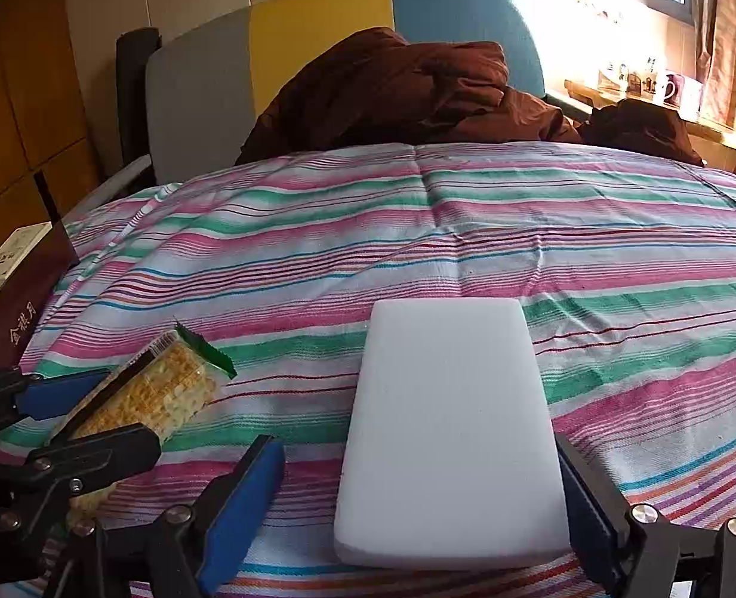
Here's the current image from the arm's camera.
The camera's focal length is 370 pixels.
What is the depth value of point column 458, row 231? Depth: 225 mm.
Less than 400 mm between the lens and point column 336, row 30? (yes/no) No.
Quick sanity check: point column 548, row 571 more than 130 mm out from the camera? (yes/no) No.
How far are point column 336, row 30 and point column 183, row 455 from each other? It's about 964 mm.
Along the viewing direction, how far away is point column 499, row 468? 83 mm.
